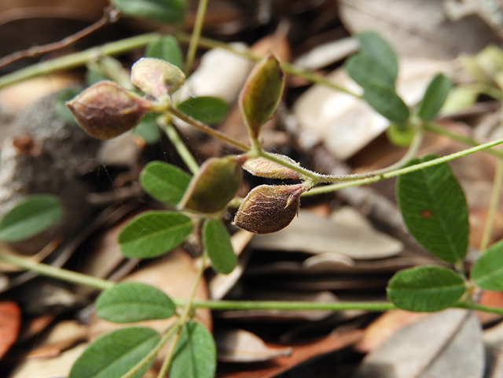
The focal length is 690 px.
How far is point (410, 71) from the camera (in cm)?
10.3
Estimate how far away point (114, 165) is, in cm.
9.4
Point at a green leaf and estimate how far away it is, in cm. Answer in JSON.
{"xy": [435, 209], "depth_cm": 6.8}
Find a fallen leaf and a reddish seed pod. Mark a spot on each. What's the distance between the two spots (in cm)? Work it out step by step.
Fallen leaf: pixel (331, 237), depth ≈ 8.5 cm
Reddish seed pod: pixel (108, 109), depth ≈ 5.1 cm
Difference in the image plane ≈ 2.4 cm
Depth difference = 8.5 - 5.1 = 3.4 cm
Total distance = √(difference in the image plane² + depth difference²) = √(2.4² + 3.4²) = 4.2 cm
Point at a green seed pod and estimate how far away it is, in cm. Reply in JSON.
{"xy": [262, 94], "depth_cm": 5.1}
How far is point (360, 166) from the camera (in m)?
0.098
